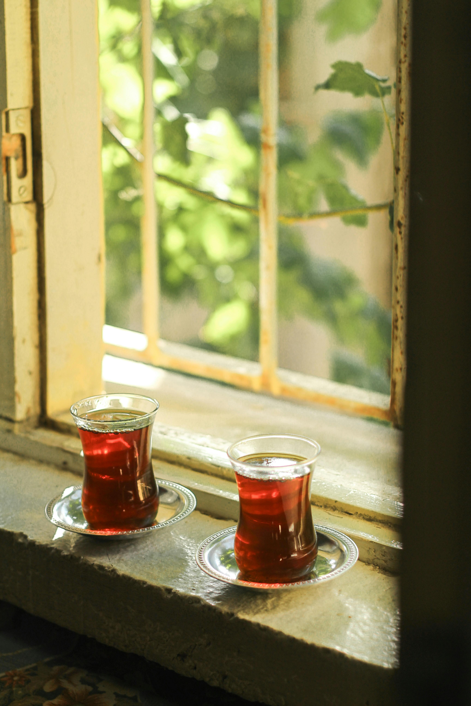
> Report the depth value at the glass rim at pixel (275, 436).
33.6in
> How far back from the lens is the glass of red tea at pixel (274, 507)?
31.3in
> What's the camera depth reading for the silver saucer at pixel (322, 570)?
32.1in
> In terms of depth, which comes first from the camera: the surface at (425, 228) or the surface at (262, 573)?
the surface at (425, 228)
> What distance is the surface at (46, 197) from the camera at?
40.9in
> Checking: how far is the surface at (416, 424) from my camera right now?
25.5in
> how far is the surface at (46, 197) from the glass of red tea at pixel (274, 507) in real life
15.2in
